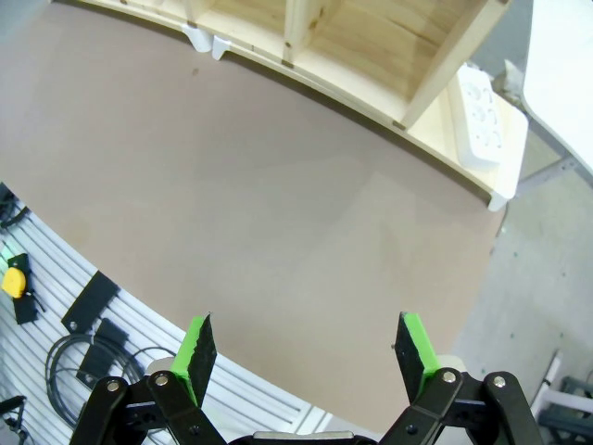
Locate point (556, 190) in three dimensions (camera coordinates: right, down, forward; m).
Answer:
(1.535, -0.232, 1.558)

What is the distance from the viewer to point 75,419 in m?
0.504

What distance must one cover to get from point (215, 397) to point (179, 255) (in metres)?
0.270

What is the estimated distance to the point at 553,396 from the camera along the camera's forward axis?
1.191 m

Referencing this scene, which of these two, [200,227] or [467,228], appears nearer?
[200,227]

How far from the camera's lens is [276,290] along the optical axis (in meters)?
0.463

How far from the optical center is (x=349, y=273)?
477 millimetres

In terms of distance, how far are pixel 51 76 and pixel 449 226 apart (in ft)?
2.655

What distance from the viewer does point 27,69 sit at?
19.76 inches

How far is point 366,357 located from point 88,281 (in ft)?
1.738

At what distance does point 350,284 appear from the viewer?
47.4 centimetres

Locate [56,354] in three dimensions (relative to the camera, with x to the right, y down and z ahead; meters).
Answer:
(-0.481, 0.250, 0.516)

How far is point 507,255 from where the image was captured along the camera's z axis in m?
1.444

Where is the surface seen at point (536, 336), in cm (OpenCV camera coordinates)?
(124.8, 55.5, 137.7)

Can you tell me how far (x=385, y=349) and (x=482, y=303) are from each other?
1197mm

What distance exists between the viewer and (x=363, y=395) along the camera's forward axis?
0.443 meters

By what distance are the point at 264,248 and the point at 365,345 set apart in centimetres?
20.1

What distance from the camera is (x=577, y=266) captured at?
147.9cm

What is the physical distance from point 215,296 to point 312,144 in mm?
271

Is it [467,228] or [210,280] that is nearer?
[210,280]

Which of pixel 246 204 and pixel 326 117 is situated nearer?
pixel 246 204
